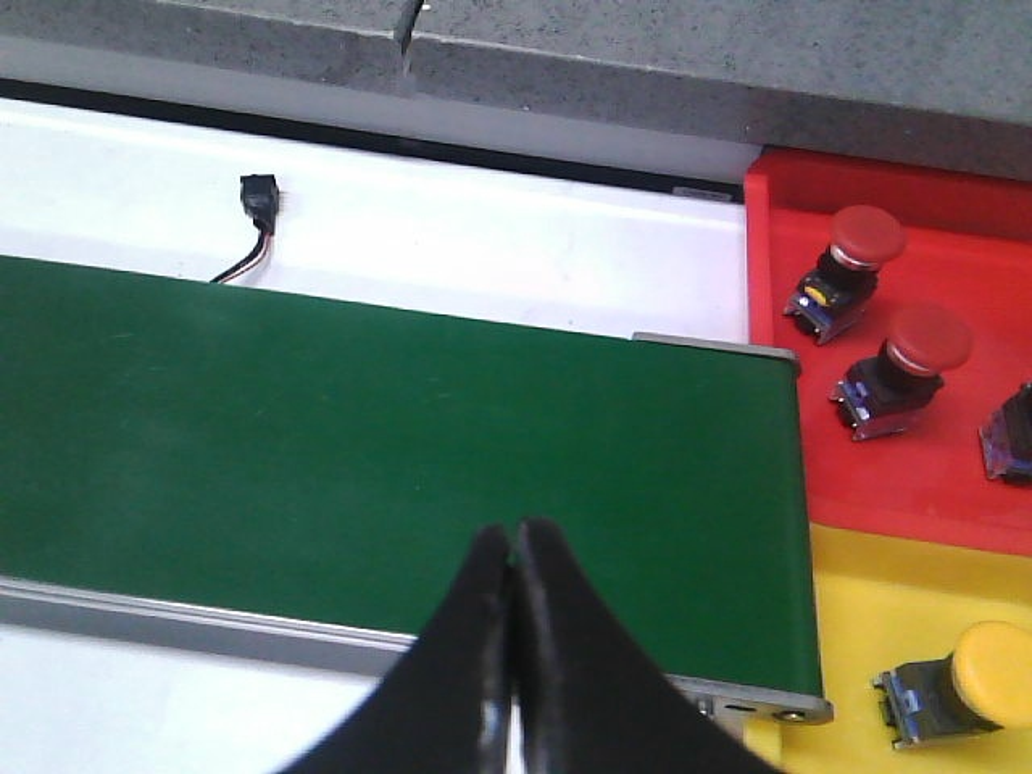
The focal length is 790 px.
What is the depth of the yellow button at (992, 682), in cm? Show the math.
Real span ≈ 3.5 cm
Edges: (992, 621), (992, 721)
Span in pixels = 721 - 621 = 100 px
Distance = focal length · real span / span in pixels = 790 · 3.5 / 100 = 27.6 cm
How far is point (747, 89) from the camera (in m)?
0.443
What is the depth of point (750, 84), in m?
0.440
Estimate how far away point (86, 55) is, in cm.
50.6
